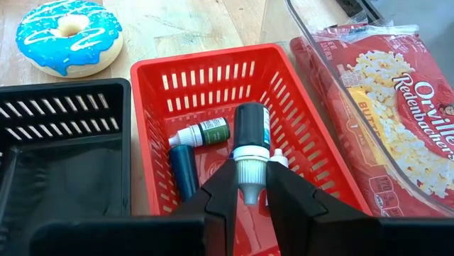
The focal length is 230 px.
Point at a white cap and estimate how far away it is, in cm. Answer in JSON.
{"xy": [251, 156], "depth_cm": 10.8}
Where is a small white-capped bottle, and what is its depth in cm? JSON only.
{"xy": [208, 132], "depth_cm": 18.2}
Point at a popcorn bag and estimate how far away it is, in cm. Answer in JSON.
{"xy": [398, 89], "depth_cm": 18.1}
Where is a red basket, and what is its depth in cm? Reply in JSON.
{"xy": [191, 87], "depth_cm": 18.5}
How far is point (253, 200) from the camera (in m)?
0.103
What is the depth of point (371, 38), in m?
0.200
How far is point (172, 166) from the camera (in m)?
0.174
